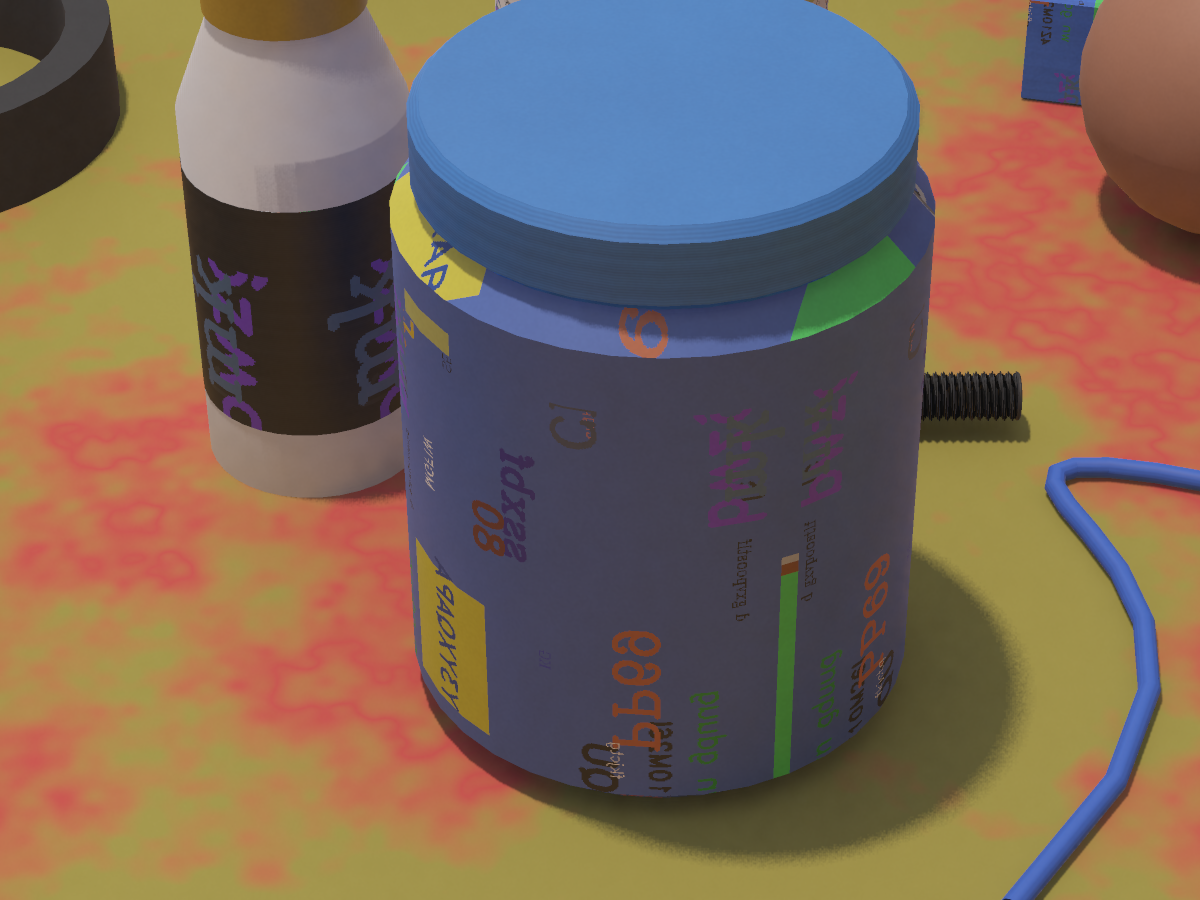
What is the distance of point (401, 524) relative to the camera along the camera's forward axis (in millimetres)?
567

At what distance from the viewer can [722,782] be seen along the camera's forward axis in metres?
0.498

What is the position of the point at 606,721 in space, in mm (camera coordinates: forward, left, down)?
(489, -1, 45)

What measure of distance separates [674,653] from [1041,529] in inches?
4.44

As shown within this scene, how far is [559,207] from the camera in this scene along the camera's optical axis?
441 mm

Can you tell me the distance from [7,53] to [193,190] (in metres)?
0.190

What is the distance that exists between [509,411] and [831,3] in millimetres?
299

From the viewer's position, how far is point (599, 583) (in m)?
0.472

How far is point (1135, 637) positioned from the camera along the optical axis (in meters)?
0.535

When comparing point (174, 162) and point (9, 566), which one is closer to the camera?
point (9, 566)

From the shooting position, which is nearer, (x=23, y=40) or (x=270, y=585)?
(x=270, y=585)

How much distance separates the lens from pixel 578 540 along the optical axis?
0.468m

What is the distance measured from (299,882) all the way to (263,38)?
147 mm

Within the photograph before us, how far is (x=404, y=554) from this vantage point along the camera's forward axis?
0.560 m

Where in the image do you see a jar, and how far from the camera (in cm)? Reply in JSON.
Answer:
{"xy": [661, 384], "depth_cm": 44.7}

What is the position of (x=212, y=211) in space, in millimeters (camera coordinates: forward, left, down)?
(541, 70, -43)

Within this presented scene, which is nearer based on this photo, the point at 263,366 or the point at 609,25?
the point at 609,25

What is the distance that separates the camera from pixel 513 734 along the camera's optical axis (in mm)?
501
